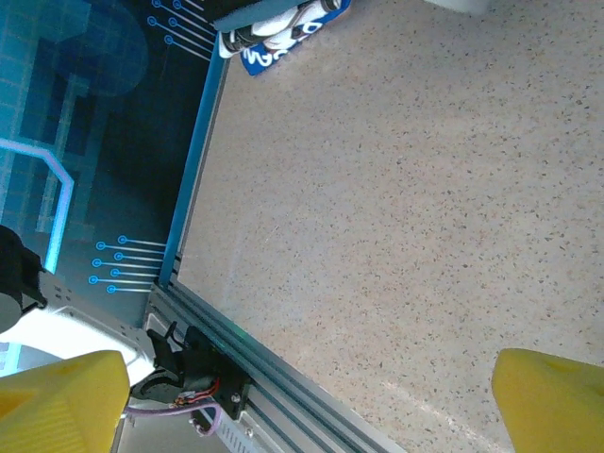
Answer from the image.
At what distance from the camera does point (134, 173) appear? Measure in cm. 77.0 centimetres.
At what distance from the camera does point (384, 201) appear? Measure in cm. 41.6 centimetres.
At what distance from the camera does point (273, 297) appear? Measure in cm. 53.0 centimetres.
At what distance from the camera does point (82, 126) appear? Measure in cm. 69.3 centimetres.
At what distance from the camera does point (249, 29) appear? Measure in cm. 54.1 centimetres.
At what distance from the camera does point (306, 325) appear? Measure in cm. 47.6 centimetres.
